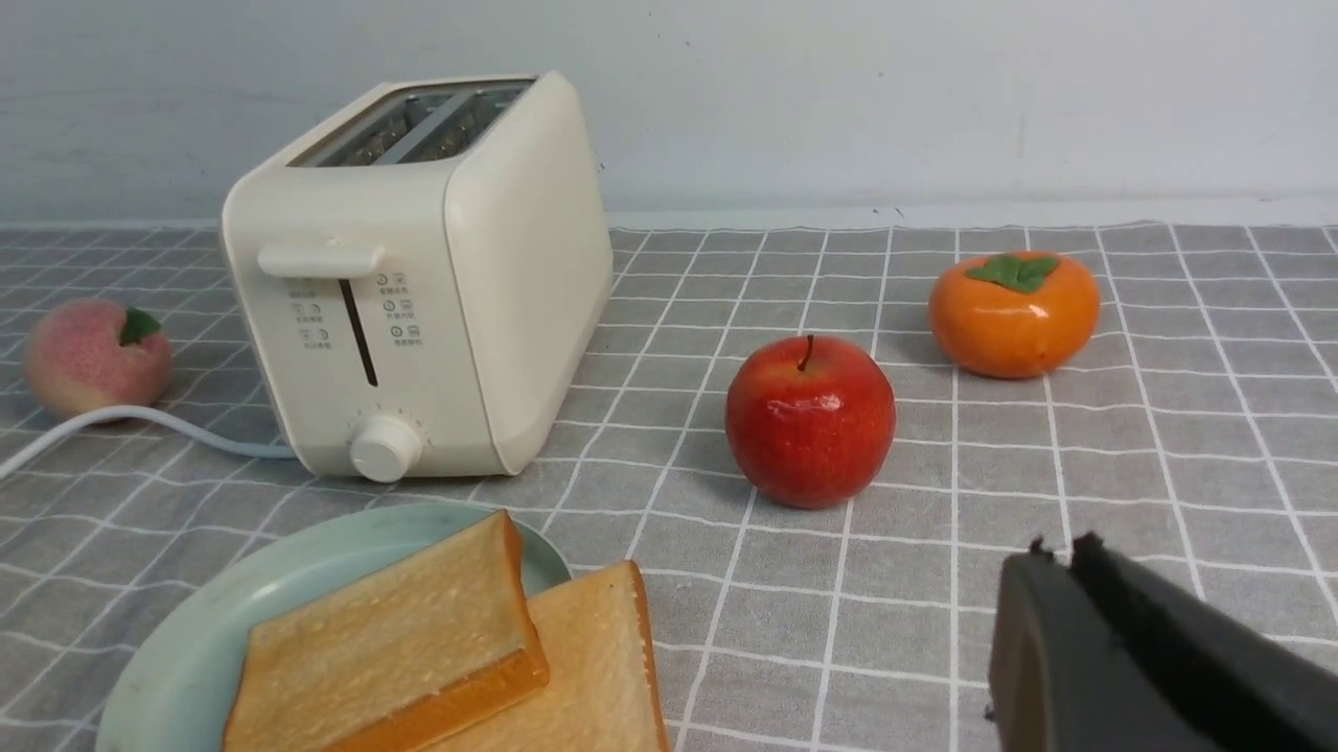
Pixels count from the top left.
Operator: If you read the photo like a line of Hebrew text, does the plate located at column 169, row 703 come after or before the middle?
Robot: after
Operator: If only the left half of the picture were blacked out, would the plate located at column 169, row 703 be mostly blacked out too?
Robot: yes
